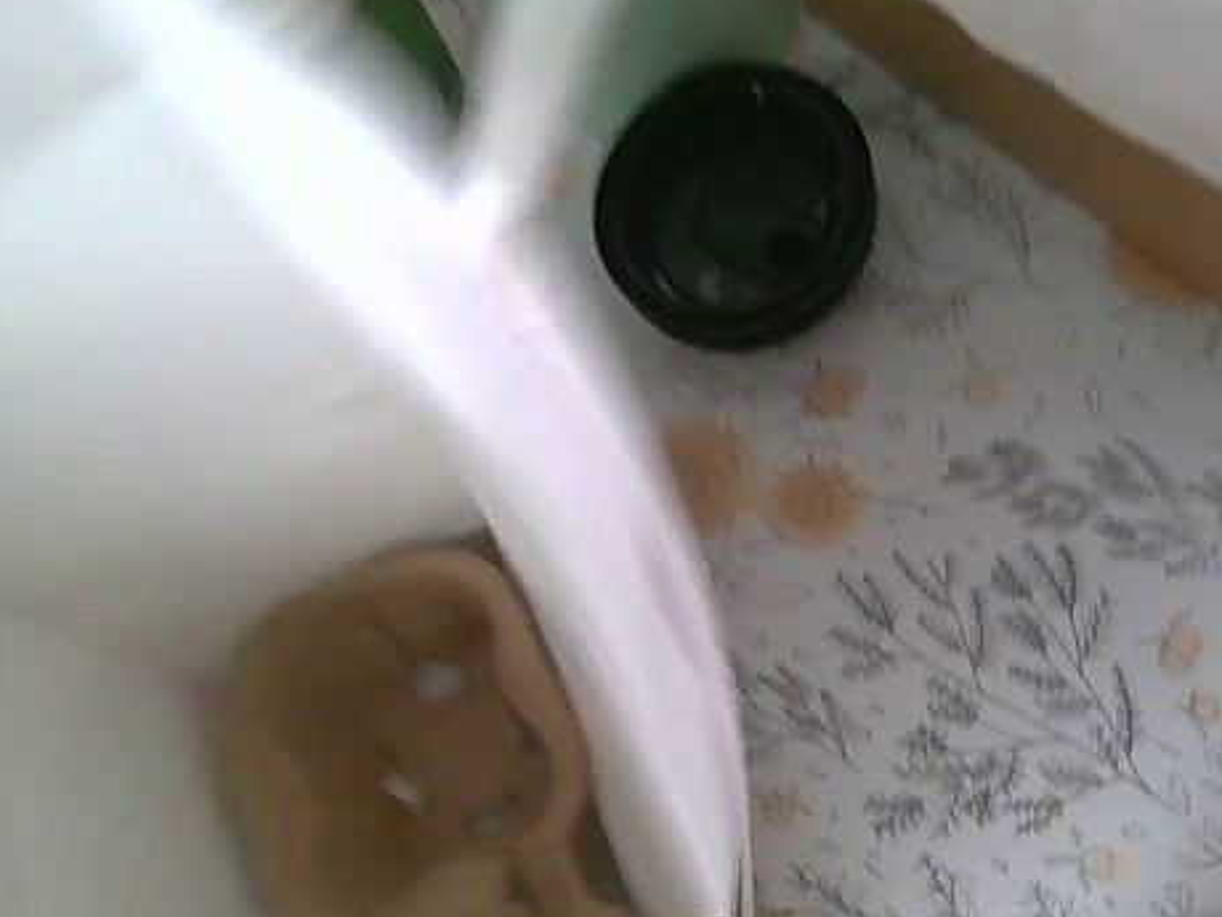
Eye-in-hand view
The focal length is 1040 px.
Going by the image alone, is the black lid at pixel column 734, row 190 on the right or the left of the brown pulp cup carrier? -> right
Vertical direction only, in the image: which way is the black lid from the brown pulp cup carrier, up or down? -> up
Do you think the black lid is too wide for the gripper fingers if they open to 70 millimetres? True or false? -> True
